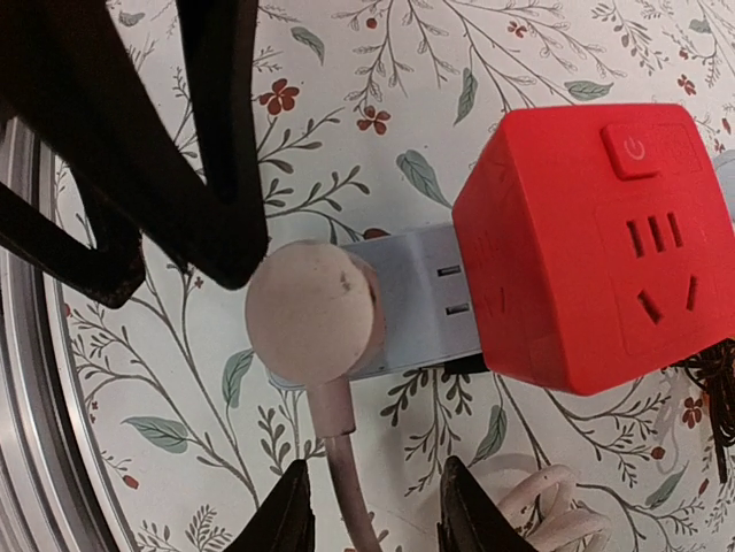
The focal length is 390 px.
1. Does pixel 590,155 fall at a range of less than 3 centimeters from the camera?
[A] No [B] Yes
[A]
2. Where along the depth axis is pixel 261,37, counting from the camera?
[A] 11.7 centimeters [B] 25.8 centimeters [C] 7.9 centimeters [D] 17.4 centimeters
[D]
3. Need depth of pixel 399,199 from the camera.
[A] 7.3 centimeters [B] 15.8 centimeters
[B]
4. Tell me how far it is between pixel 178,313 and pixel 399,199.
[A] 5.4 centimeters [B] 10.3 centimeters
[B]
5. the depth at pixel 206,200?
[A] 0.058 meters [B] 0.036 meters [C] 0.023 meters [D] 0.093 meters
[A]
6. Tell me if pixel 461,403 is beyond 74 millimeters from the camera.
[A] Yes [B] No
[A]
